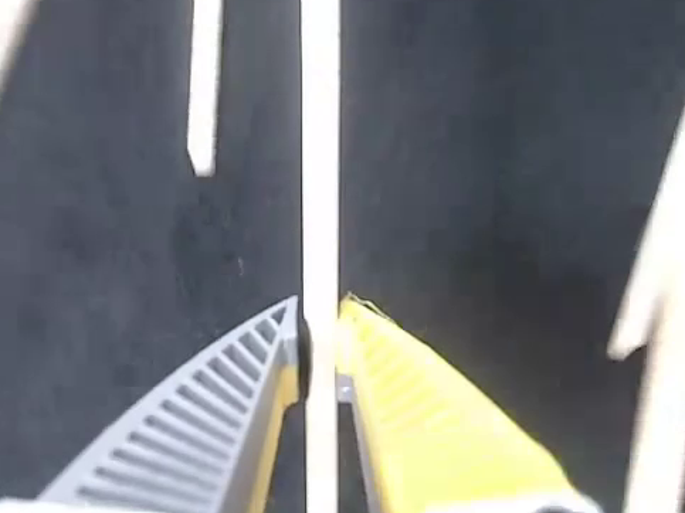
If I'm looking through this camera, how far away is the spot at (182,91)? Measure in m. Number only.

0.174

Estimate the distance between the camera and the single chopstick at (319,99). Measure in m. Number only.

0.125

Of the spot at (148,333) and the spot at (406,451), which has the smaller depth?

spot at (406,451)

